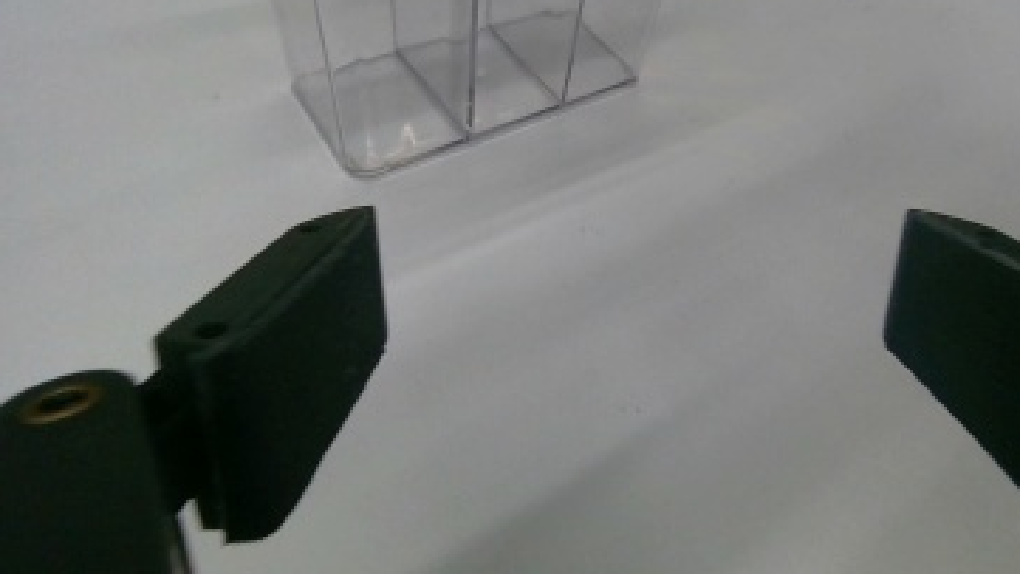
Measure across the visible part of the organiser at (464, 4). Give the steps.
Real size ~ 12.8 cm
Opposite edges: (283, 35), (648, 35)
Apparent size = 648 - 283 = 365 px
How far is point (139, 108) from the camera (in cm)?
20.5
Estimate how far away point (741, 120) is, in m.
0.259
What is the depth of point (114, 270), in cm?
16.7
